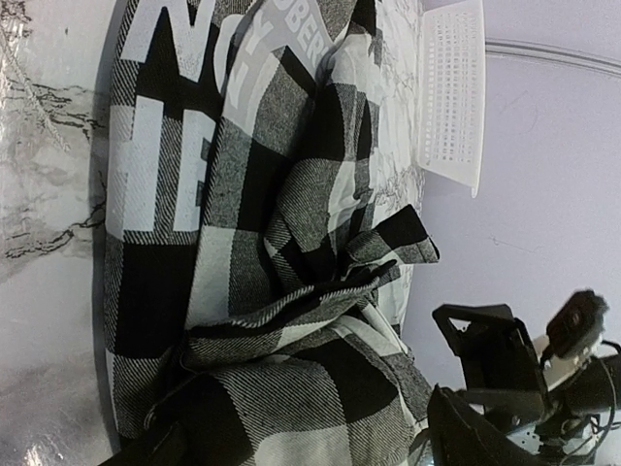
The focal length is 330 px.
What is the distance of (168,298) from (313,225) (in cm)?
7.4

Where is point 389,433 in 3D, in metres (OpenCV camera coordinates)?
(0.029, 0.078, 0.115)

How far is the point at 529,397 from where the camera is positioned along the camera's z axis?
0.183 m

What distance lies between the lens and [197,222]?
0.097 meters

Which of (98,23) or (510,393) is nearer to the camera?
(98,23)

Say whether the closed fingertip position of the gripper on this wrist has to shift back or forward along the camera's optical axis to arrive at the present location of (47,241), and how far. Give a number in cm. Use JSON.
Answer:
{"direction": "back", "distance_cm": 2.5}

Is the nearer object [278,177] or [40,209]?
[40,209]

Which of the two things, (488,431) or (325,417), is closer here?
(488,431)

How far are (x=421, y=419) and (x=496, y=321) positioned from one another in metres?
0.158

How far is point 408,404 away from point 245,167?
4.76 inches

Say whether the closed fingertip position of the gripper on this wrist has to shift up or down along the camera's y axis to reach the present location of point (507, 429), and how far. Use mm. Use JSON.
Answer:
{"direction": "down", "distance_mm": 87}

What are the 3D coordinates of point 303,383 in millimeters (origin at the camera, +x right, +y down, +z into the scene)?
(-5, 50, 106)

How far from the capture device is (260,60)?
11.0cm

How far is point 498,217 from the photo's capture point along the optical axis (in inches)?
25.20

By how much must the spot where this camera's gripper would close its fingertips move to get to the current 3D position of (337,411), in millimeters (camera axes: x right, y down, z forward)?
(6, 9, 15)

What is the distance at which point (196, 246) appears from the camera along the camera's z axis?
0.323 ft

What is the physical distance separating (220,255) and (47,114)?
0.238ft

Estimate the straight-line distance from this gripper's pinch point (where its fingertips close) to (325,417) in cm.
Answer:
1.6

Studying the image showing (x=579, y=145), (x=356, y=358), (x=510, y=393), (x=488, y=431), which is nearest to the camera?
(x=488, y=431)

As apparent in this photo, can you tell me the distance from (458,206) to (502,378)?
0.509 m

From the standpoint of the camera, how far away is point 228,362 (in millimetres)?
105

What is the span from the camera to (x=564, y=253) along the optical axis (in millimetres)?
577

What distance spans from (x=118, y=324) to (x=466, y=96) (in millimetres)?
503

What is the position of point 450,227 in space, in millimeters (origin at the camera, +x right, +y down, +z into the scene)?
(297, -27, 687)

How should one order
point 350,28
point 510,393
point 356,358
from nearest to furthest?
point 356,358, point 350,28, point 510,393

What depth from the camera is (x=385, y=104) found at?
0.322 meters

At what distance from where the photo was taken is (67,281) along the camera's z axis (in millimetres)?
75
